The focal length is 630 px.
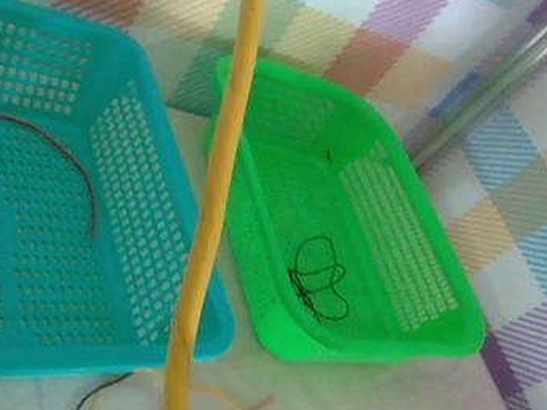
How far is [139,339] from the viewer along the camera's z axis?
505 millimetres

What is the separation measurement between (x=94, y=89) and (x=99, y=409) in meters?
0.317

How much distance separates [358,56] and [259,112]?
15.2cm

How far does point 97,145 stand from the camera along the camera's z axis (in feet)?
2.017

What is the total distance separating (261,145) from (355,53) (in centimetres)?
16.4

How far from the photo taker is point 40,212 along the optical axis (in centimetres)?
54.4

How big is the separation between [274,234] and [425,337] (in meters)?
0.238

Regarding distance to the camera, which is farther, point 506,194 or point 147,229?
point 506,194

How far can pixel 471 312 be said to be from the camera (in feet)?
2.205

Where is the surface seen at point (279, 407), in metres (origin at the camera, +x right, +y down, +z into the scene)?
(0.006, 0.188, 0.567)

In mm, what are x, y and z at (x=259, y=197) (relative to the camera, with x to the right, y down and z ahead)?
(-13, -6, 583)

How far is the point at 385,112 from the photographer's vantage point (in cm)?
93.5

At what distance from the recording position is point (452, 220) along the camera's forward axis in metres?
0.975

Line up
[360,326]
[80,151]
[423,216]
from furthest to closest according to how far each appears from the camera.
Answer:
1. [423,216]
2. [360,326]
3. [80,151]

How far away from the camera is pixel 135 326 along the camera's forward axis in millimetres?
510

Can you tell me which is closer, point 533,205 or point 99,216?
point 99,216

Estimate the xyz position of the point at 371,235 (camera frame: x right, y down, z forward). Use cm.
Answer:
(11.8, 4.0, 78.9)

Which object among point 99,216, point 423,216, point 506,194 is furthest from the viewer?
point 506,194

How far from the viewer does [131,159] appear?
57.1 cm

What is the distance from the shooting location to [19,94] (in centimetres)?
59.3

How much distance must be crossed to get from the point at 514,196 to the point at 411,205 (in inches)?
8.61

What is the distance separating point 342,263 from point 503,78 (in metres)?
0.370

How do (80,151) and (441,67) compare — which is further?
(441,67)
